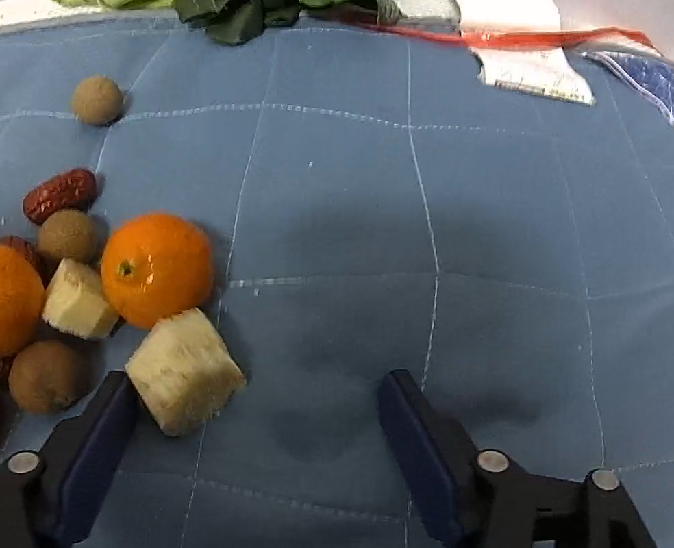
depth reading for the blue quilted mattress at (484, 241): 14.5cm.
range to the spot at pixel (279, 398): 11.6cm.
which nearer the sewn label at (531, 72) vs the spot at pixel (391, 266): The spot at pixel (391, 266).
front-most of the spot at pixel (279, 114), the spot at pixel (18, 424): The spot at pixel (18, 424).
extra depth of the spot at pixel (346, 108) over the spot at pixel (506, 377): 4.4cm.
